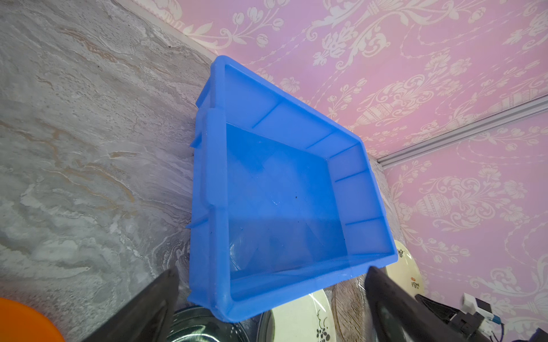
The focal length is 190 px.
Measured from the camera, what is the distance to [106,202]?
0.185m

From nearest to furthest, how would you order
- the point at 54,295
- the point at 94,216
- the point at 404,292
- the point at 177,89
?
the point at 404,292, the point at 54,295, the point at 94,216, the point at 177,89

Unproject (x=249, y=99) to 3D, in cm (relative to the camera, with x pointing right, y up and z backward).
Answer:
(-3.2, 9.3, -27.7)

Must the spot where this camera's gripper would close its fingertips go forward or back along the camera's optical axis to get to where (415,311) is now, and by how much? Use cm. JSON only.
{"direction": "back", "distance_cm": 3.0}

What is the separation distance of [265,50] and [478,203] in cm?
78.1

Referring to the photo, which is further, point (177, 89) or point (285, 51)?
point (285, 51)

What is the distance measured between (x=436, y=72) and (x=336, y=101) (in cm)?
23.0

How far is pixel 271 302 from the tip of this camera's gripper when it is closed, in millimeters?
80

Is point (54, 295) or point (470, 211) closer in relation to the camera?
point (54, 295)

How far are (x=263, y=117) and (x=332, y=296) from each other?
12.61 inches

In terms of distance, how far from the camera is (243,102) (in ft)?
0.919

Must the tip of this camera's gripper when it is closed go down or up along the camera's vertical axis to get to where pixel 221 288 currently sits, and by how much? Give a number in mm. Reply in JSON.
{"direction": "down", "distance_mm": 29}

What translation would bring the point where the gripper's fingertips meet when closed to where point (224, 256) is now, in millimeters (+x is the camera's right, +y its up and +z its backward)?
(-36, -11, -48)

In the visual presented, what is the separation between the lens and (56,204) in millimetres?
163

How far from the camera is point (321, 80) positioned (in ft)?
1.493

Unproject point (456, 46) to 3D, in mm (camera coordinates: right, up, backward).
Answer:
(385, 239, -399)

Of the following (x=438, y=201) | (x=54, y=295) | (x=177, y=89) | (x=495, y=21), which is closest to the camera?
(x=54, y=295)

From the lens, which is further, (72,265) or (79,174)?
(79,174)

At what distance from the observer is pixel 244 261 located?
251mm

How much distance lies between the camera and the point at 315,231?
36.3 cm

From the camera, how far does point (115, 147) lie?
0.674 ft

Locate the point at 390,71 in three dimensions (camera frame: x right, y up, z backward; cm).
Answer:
(27.6, 21.0, -44.6)

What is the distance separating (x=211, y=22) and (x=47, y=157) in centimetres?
29.8

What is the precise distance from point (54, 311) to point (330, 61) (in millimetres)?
506

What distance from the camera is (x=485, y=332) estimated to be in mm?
396

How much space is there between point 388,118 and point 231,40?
508 millimetres

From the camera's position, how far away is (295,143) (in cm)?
40.0
